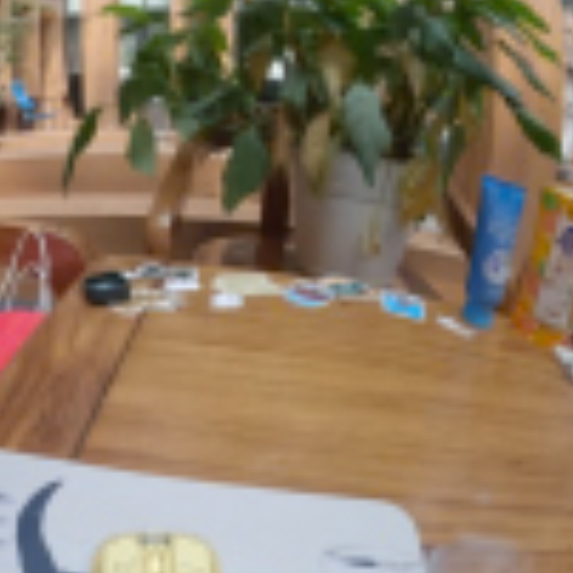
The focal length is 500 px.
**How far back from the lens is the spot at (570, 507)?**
Approximately 28.4 cm

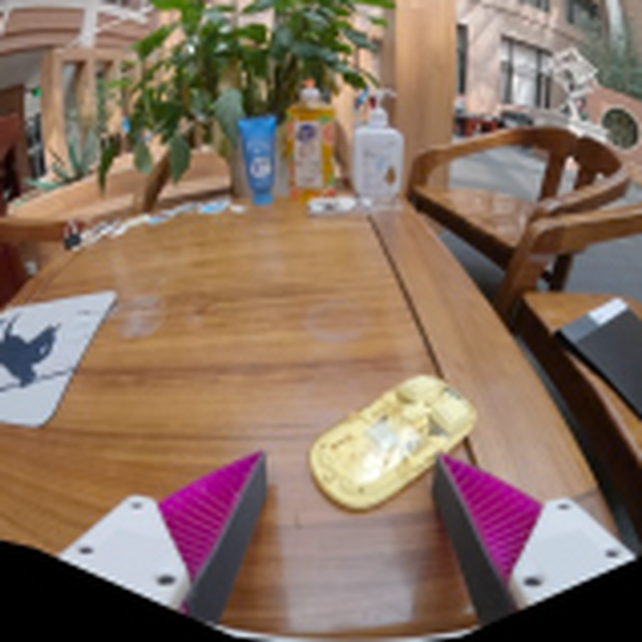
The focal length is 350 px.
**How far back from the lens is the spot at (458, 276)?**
Approximately 36.9 cm

